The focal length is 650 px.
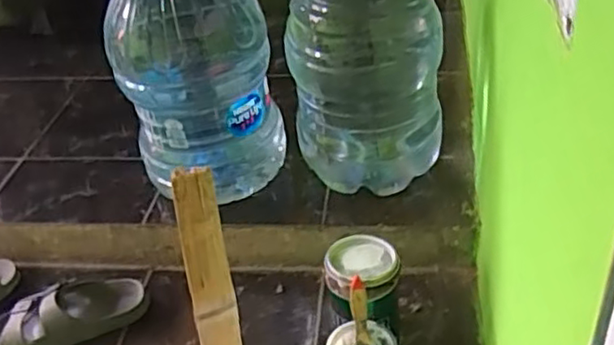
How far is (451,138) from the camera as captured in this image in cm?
121.3

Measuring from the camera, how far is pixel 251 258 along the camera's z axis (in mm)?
1125

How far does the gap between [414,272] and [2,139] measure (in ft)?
2.948

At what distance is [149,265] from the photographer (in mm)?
1163

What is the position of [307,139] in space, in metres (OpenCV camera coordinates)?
(0.002, -0.058, 1.121)

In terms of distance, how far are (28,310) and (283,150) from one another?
482 mm

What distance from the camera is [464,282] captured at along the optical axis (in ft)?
3.482

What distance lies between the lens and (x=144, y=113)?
41.34 inches

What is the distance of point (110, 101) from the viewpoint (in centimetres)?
145.8

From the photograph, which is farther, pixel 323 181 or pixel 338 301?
pixel 323 181

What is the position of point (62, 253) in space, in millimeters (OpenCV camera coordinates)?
(-430, 142, 1195)

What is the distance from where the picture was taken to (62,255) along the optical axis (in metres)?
1.197

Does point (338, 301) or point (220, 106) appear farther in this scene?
point (220, 106)

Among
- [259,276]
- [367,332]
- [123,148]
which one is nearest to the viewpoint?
[367,332]

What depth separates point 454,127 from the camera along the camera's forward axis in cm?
123.2

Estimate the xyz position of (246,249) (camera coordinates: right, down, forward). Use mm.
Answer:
(-101, 129, 1118)

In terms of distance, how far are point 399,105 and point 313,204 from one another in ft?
0.858

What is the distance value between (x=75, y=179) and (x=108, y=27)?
14.21 inches

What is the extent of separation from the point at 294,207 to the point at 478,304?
34.9 cm

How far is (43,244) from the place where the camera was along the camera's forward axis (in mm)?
1193

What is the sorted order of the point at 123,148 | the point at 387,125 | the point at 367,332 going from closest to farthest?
the point at 367,332 → the point at 387,125 → the point at 123,148

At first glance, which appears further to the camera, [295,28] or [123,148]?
[123,148]

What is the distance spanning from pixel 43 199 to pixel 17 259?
11.6cm
